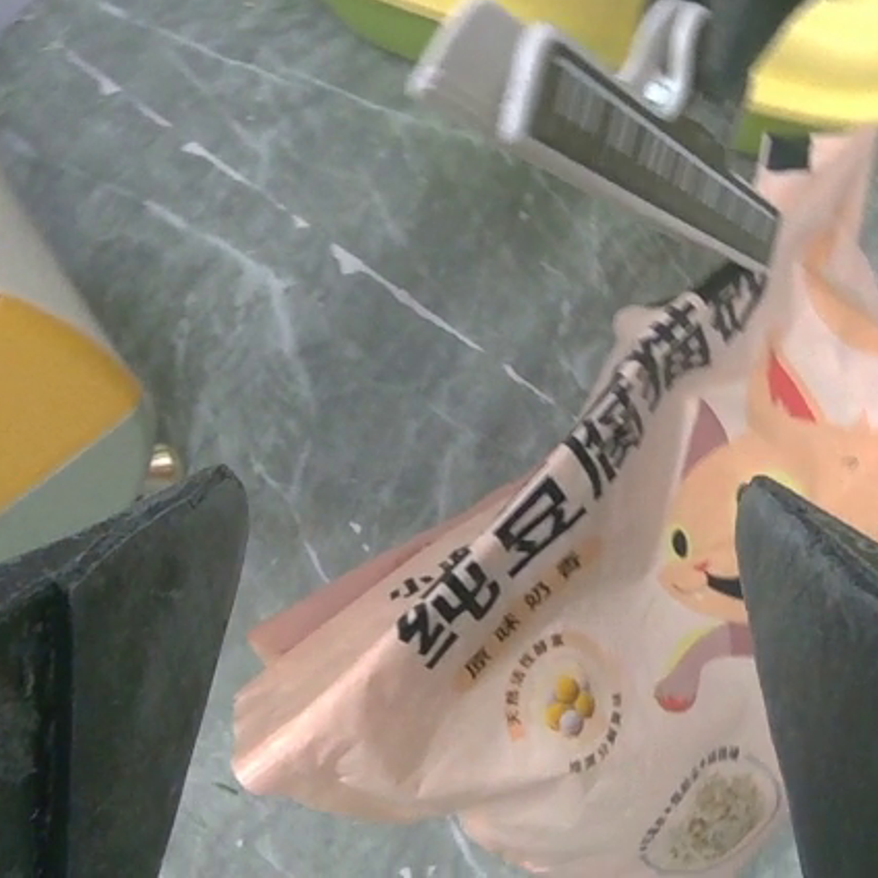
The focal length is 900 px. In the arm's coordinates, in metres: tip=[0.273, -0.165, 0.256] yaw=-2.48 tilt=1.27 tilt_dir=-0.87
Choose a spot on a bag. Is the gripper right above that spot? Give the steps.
Bag: pixel (506, 682)
Going straight down, the gripper lands at: (550, 590)
Error right in the image ≈ -0.013 m
Error up in the image ≈ -0.024 m
Image right, in the arm's axes = (cos(yaw), sin(yaw)) = (cos(-2.48), sin(-2.48)) = (-0.789, -0.614)
Image up, in the arm's axes = (-sin(yaw), cos(yaw)) = (0.614, -0.789)
Move = error right × image right + error up × image up = -0.013 × (-0.789, -0.614) + (-0.024) × (0.614, -0.789) = (-0.004, 0.027) m
Target = tip + move = (0.273, -0.165) + (-0.004, 0.027) = (0.269, -0.138) m
Distance to move = √((-0.004)² + 0.027²) = 0.027 m
Lined up (within 0.02 m)? 0.027 ≥ 0.02, so no
